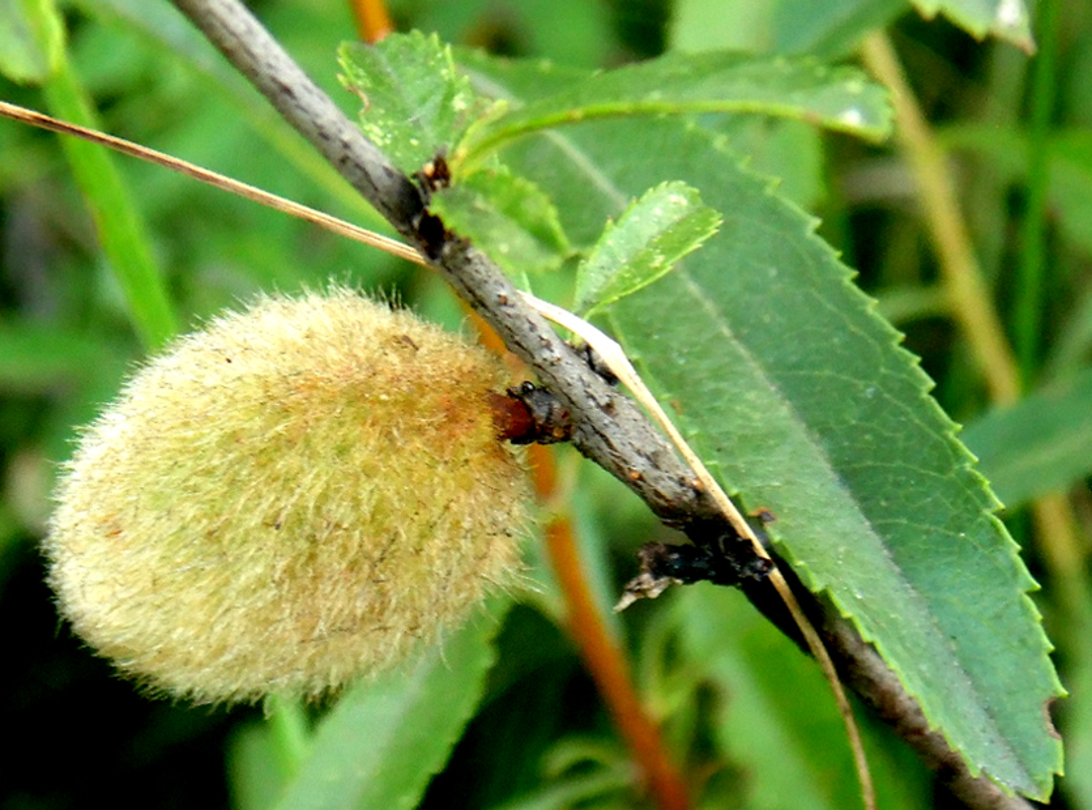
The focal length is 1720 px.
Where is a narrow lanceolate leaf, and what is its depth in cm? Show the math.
Pixel: (823, 437)
Edges: (530, 71), (1058, 766)
Span in pixels = √((1058 - 530)² + (766 - 71)²) = 873 px
Physical span ≈ 4.2 cm
Depth = focal length × physical span / span in pixels = 1720 × 4.2 / 873 = 8.3 cm
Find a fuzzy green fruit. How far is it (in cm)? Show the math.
Pixel: (289, 502)
Edges: (58, 596), (489, 416)
Span in pixels = √((489 - 58)² + (596 - 416)²) = 467 px
Physical span ≈ 2.1 cm
Depth = focal length × physical span / span in pixels = 1720 × 2.1 / 467 = 7.7 cm
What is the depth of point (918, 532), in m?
0.079
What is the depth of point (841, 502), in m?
0.080
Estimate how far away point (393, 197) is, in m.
0.071
